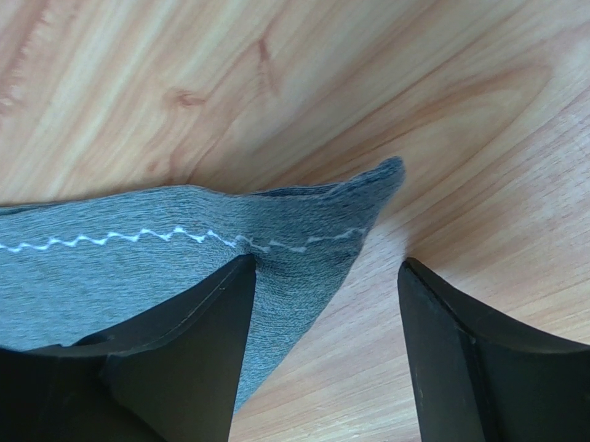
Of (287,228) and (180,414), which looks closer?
(180,414)

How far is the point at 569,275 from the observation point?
0.127 metres

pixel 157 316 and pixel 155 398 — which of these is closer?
pixel 155 398

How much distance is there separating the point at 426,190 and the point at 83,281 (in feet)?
0.628

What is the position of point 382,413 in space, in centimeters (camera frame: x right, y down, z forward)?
(4.2, 9.3, 18.8)

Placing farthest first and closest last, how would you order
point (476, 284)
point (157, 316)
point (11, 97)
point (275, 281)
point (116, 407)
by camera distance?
point (11, 97)
point (275, 281)
point (476, 284)
point (157, 316)
point (116, 407)

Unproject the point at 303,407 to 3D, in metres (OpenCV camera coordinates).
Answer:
(0.005, 0.098, 0.207)

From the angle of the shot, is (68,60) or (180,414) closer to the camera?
(180,414)

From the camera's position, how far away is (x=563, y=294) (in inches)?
5.13

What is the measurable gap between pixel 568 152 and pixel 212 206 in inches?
5.03

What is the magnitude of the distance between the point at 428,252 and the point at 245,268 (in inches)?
2.62

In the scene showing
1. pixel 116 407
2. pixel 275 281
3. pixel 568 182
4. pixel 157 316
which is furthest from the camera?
pixel 275 281

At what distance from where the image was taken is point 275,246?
153 millimetres

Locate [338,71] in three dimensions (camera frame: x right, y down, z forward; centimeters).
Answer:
(1.4, -4.9, 12.9)

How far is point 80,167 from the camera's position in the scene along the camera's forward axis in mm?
194

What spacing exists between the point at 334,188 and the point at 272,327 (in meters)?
0.077

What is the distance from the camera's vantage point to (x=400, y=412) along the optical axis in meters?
0.183

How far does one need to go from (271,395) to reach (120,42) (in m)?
0.180

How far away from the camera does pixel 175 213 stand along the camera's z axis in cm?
17.7

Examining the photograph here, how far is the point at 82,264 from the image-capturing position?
21.9 cm

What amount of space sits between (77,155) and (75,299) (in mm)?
93

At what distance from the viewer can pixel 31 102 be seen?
18.8 centimetres

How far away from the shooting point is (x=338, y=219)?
136mm
